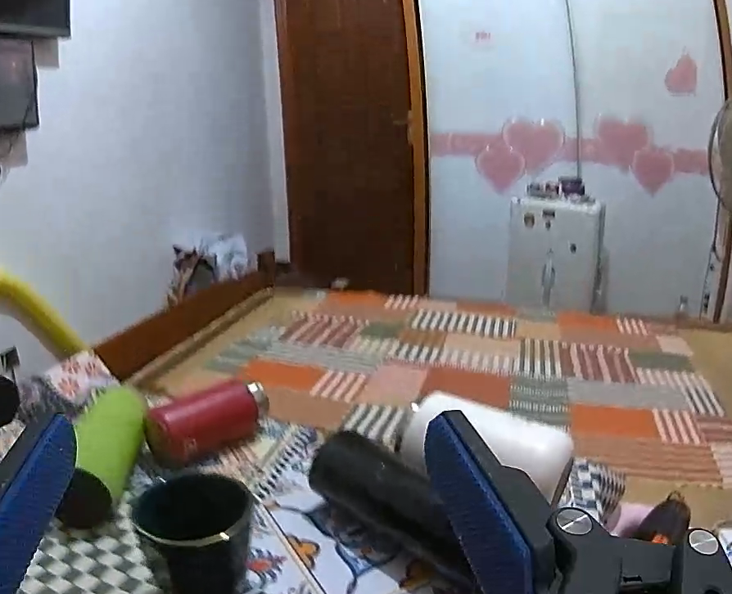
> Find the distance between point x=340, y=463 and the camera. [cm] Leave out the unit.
37.5
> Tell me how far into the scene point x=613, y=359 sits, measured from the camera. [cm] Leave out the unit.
112.1
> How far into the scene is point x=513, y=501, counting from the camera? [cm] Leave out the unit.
8.7
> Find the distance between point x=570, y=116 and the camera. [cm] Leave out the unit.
200.0
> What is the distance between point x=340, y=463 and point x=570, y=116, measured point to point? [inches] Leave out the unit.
81.9
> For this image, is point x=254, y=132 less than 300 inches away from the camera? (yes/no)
Yes.
